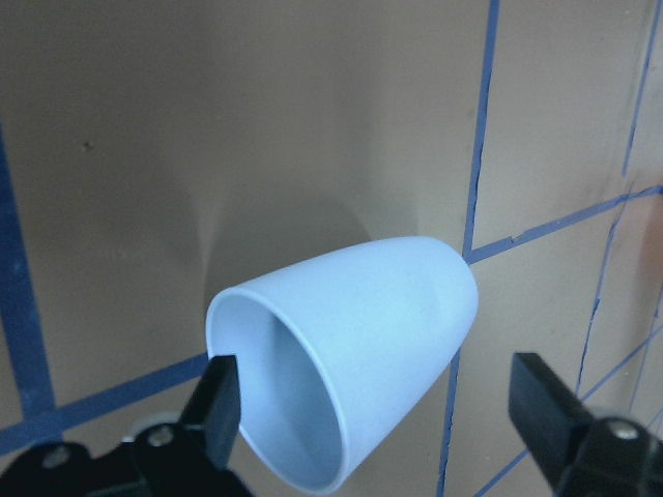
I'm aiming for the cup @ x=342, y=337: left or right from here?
Confirmed: left.
